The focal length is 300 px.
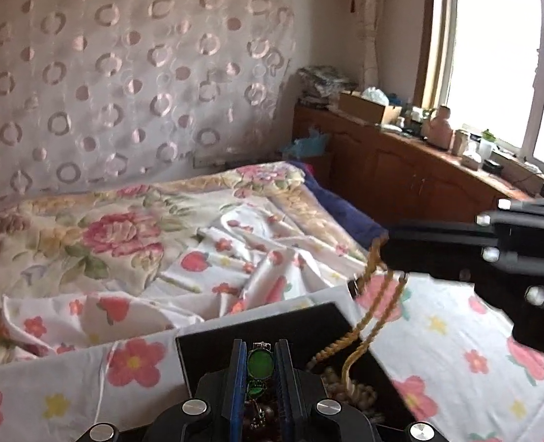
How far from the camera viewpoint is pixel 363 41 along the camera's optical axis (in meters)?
1.769

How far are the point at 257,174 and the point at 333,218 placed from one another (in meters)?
0.408

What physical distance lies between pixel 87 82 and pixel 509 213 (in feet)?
6.246

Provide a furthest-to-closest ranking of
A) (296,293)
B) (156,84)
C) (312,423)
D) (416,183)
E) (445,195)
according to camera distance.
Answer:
(156,84)
(416,183)
(445,195)
(296,293)
(312,423)

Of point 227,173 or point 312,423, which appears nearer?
point 312,423

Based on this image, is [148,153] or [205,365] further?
[148,153]

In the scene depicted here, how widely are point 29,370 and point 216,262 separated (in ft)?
1.960

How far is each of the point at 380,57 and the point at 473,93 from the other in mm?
697

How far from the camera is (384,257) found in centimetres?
12.9

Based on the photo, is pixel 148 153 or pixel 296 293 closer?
pixel 296 293

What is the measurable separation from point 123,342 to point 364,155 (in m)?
1.660

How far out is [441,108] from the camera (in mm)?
1378

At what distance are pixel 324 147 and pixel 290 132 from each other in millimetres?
427

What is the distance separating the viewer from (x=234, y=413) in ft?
0.236

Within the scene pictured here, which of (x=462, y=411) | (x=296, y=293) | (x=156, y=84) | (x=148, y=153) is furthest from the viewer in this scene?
(x=148, y=153)

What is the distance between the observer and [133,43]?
1.416 meters

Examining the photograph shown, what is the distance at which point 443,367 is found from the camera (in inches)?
9.53

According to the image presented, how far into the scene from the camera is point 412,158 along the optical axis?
4.576 ft

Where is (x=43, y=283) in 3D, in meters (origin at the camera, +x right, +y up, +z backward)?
(-0.602, -0.137, -0.622)

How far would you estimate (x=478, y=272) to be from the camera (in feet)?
0.306

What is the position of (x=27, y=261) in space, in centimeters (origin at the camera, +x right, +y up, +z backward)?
(-71.7, -8.3, -67.1)

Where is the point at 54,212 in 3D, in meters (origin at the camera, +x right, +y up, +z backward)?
(-0.801, 0.068, -0.915)

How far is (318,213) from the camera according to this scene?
1074 millimetres
